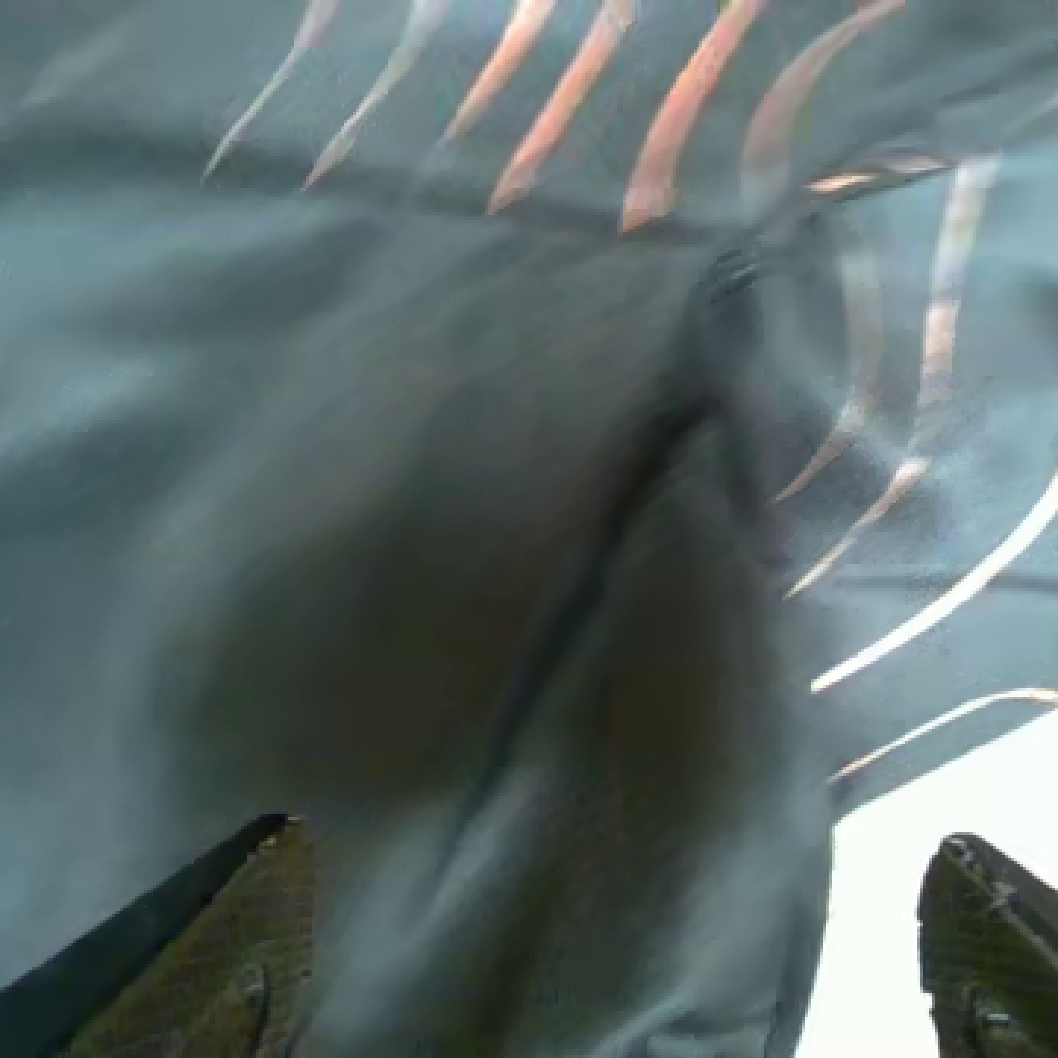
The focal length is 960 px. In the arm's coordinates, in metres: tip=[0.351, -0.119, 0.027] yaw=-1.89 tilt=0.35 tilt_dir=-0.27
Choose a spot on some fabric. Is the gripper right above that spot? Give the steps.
Fabric: pixel (501, 424)
Going straight down, the gripper lands at: (624, 753)
Gap right in the image ~ -0.017 m
Gap up in the image ~ 0.044 m
Image right, in the arm's axes = (cos(yaw), sin(yaw)) = (cos(-1.89), sin(-1.89)) = (-0.314, -0.949)
Image up, in the arm's axes = (-sin(yaw), cos(yaw)) = (0.949, -0.314)
Move = gap right * image right + gap up * image up = -0.017 * (-0.314, -0.949) + 0.044 * (0.949, -0.314) = (0.047, 0.002) m
New position = tip + move = (0.351, -0.119) + (0.047, 0.002) = (0.398, -0.117) m
Length of the move = sqrt(0.047**2 + 0.002**2) = 0.047 m
Lined up (within 0.02 m)? 0.047 >= 0.02, so no
